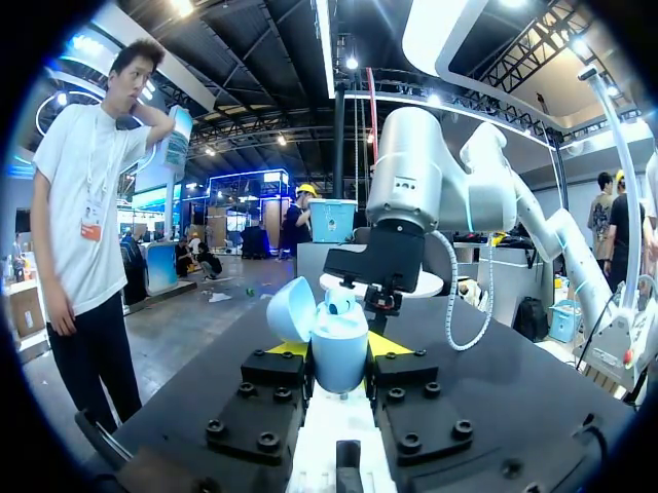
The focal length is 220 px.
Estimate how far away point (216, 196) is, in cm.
560.0
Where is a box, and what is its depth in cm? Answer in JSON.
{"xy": [332, 215], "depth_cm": 156.9}
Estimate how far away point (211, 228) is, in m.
4.803
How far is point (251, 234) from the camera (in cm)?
459.1
